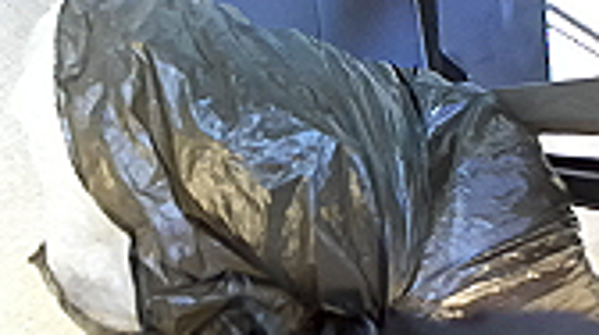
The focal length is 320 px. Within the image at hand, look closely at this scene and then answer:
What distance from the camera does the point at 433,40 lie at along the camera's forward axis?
0.462m

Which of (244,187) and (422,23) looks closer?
(244,187)

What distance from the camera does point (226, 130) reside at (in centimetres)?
12.3

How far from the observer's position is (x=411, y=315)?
4.39 inches

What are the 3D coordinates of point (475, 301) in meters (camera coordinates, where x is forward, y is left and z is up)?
(0.113, -0.062, -0.047)

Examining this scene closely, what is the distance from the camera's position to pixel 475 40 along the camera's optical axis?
47.0 centimetres

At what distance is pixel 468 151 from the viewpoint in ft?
0.436

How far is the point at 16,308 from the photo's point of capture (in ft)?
1.650

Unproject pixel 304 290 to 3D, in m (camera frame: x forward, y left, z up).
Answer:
(0.117, -0.002, -0.044)

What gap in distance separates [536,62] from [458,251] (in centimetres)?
55.6

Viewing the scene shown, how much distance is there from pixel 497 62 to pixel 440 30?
0.108 m

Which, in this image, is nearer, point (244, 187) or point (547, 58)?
point (244, 187)

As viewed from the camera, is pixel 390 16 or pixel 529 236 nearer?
pixel 529 236

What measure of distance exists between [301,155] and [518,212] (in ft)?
0.281

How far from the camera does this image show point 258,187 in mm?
117

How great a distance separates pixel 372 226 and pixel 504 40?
52.0 centimetres

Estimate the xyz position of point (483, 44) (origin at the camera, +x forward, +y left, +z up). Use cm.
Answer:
(47.4, -26.9, 18.1)

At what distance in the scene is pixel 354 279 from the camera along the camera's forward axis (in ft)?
0.367

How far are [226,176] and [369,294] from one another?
66 mm

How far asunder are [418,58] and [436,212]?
15.93 inches

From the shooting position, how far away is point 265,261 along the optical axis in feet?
0.389
